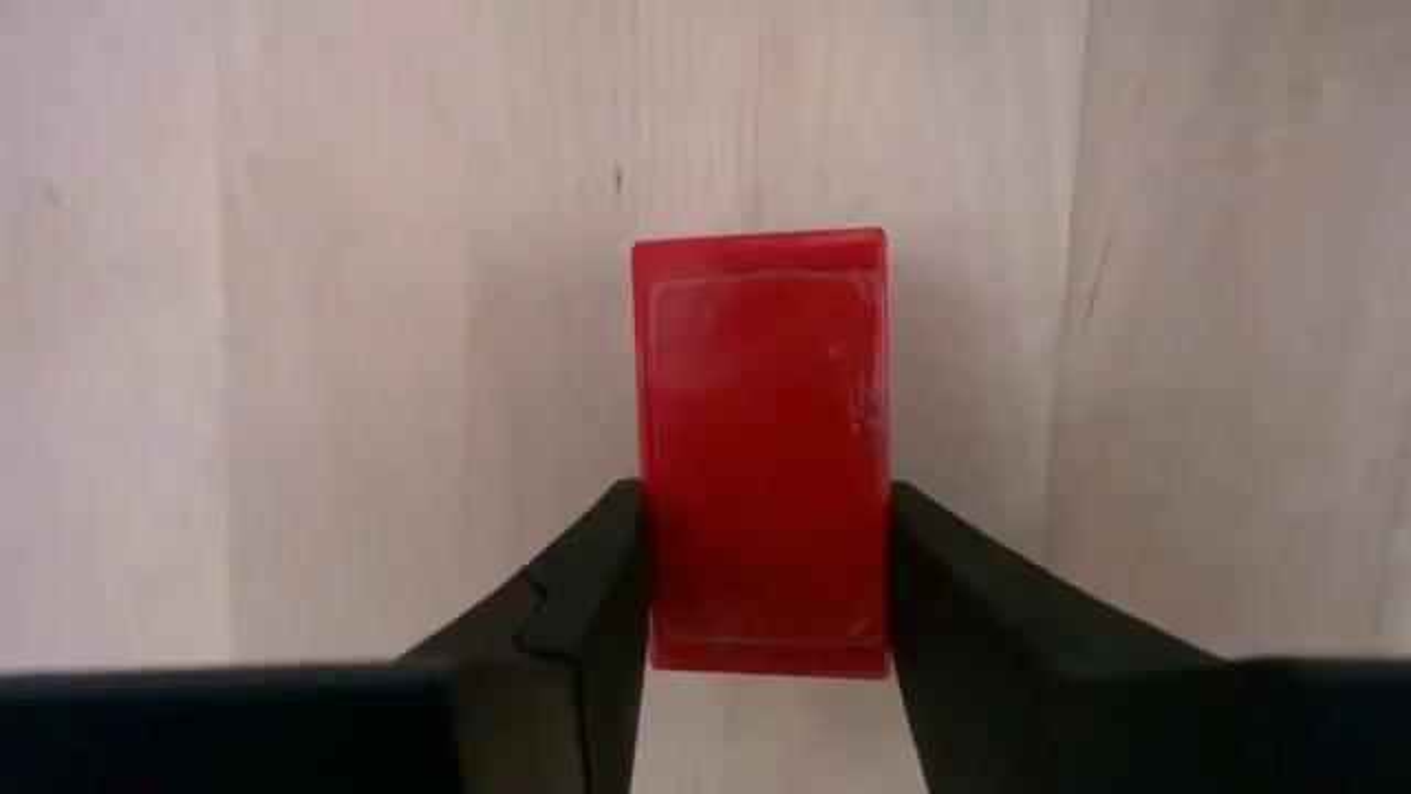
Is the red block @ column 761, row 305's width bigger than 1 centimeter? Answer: yes
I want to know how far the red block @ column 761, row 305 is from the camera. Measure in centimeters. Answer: about 9.0 centimeters
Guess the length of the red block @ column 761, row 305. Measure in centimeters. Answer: about 5.7 centimeters
